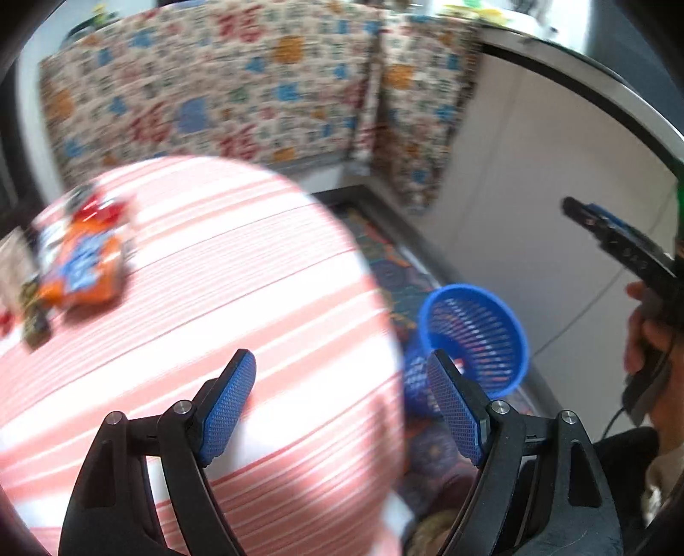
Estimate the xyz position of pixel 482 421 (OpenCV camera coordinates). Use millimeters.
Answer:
(44, 43, 67)

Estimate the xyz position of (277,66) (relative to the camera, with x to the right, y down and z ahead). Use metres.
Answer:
(-0.176, -0.608, 0.543)

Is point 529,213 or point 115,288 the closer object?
point 115,288

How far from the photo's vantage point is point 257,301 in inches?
8.73

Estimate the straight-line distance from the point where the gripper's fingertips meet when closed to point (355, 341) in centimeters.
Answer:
8.1

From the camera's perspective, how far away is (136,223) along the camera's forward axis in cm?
26.8

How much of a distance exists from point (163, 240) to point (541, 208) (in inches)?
29.39

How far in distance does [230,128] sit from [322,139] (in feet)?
1.080

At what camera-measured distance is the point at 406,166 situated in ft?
2.597

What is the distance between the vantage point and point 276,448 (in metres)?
0.148

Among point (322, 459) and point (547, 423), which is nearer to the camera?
point (547, 423)

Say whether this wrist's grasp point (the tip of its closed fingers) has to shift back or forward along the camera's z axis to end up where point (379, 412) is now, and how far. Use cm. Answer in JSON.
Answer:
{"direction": "forward", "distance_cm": 4.2}

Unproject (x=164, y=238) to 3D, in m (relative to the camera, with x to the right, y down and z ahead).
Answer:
(-0.206, -0.054, 0.259)

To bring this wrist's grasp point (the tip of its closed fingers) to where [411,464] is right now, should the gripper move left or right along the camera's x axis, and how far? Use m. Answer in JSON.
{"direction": "right", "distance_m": 0.177}

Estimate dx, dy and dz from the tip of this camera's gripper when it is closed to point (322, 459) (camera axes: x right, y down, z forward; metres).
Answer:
(-0.011, 0.079, 0.016)

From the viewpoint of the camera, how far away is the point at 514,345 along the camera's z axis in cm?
51.0

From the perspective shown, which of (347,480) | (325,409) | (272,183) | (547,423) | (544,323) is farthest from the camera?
(544,323)

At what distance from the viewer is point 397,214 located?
1.019 meters

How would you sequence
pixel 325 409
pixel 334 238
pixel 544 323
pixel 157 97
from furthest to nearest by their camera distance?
pixel 544 323 > pixel 157 97 > pixel 334 238 > pixel 325 409

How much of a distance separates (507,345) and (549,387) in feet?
0.921

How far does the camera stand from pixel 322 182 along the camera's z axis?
988 millimetres

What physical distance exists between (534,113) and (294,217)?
61.4 centimetres

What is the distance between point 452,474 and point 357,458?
59.9 centimetres

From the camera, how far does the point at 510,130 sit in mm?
485

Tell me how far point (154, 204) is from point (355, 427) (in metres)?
0.369

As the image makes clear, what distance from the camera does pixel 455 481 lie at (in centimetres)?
50.2

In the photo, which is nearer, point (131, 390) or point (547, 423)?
point (547, 423)
